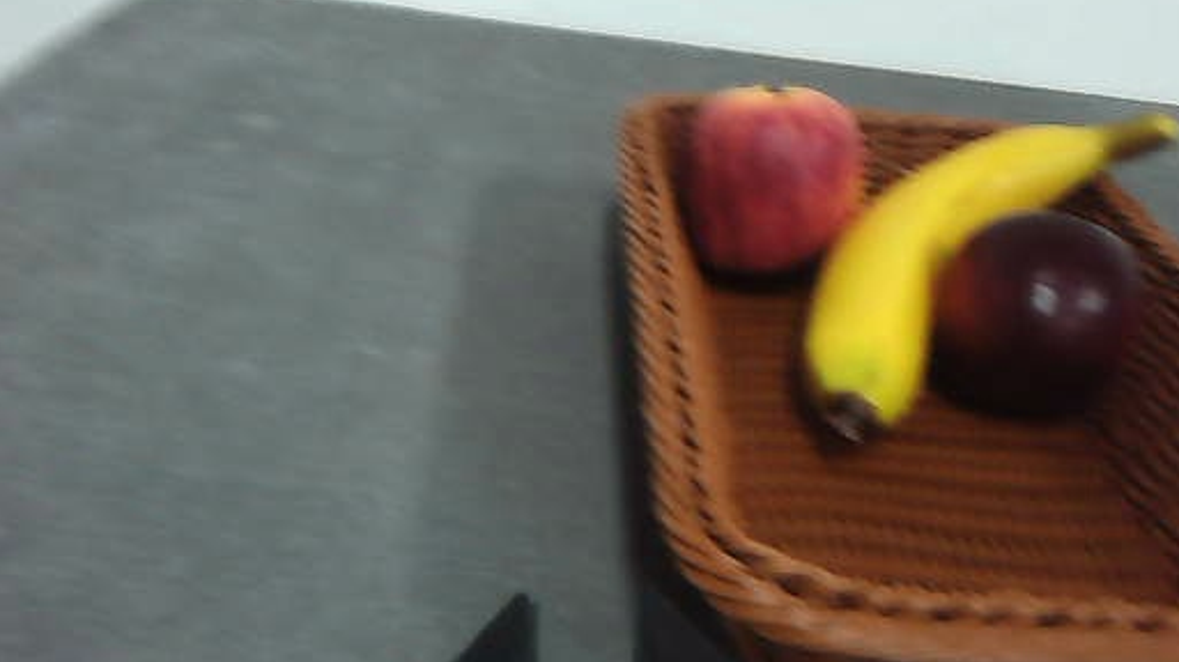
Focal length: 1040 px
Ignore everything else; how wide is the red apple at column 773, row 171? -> The red apple at column 773, row 171: about 6.8 centimeters.
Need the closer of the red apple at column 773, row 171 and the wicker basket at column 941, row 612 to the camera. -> The wicker basket is closest.
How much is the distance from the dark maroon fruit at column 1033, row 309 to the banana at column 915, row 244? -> About 5.1 centimeters apart.
